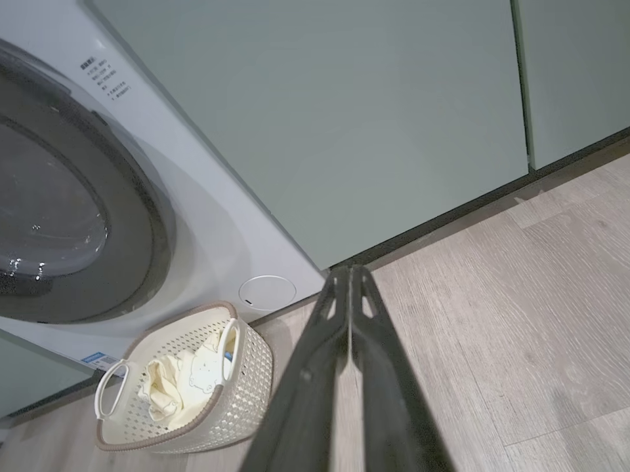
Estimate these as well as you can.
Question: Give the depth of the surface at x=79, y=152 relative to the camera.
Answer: 42.0 centimeters

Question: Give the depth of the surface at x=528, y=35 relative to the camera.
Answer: 37.7 centimeters

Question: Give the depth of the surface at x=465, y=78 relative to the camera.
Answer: 41.1 centimeters

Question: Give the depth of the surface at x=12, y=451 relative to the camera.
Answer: 100.3 centimeters

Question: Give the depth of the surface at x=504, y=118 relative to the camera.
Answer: 45.2 centimeters

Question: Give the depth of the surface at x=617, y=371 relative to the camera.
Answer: 35.3 centimeters

